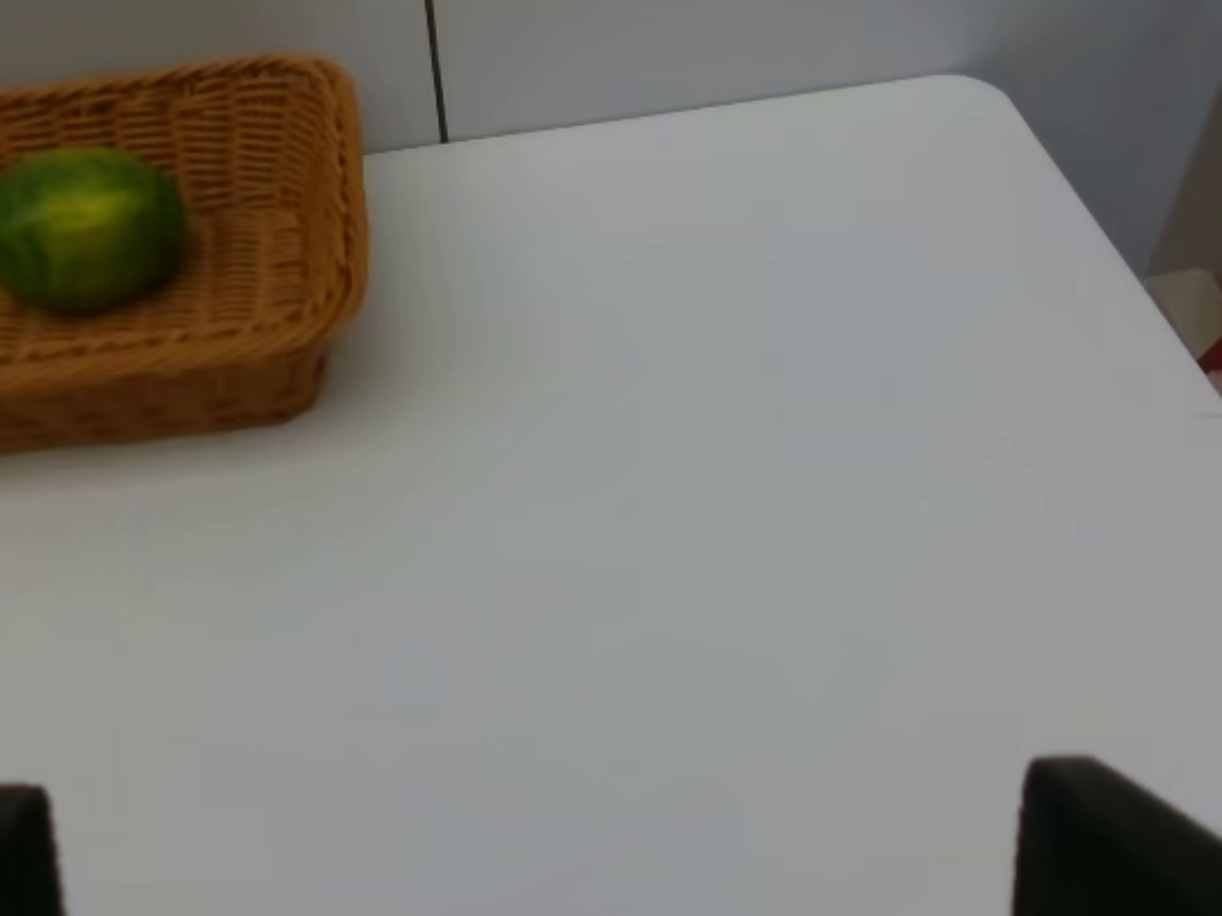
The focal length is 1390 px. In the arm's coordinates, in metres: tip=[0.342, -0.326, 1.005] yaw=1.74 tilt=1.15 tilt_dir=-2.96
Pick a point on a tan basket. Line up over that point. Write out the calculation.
Tan basket: pixel (101, 380)
Going straight down, the gripper lands: below the picture
Gap right in the picture ≈ -0.135 m
Gap up in the picture ≈ 0.302 m
Picture right, in the arm's axes = (cos(yaw), sin(yaw)) = (cos(1.74), sin(1.74)) = (-0.168, 0.986)
Picture up, in the arm's axes = (-sin(yaw), cos(yaw)) = (-0.986, -0.168)
Move = gap right · picture right + gap up · picture up = -0.135 · (-0.168, 0.986) + 0.302 · (-0.986, -0.168) = (-0.275, -0.184) m
New position = tip + move = (0.342, -0.326) + (-0.275, -0.184) = (0.067, -0.510) m
Length of the move = √((-0.275)² + (-0.184)²) = 0.331 m
Lined up already (within 0.02 m)? 0.331 ≥ 0.02, so no
